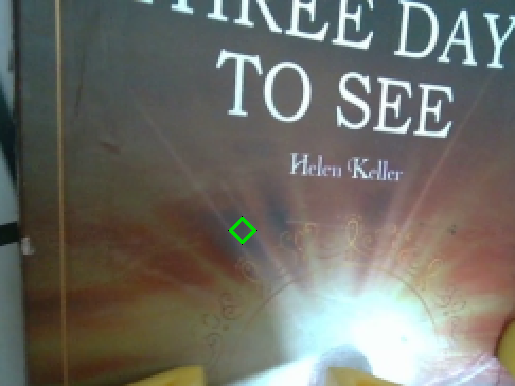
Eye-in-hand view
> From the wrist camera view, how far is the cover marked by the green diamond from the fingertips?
approximately 3.7 cm
